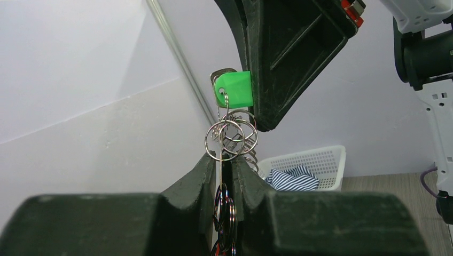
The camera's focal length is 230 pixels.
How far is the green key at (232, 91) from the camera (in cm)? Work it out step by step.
Real size ≈ 2.0 cm
Edge pixels: (231, 72), (234, 107)
Size in pixels = √((234 - 231)² + (107 - 72)²) = 35 px
Distance from the camera = focal length × real size / size in pixels = 230 × 2.0 / 35 = 13.1 cm
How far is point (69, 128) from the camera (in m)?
0.655
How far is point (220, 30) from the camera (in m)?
0.856
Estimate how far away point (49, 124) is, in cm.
62.4
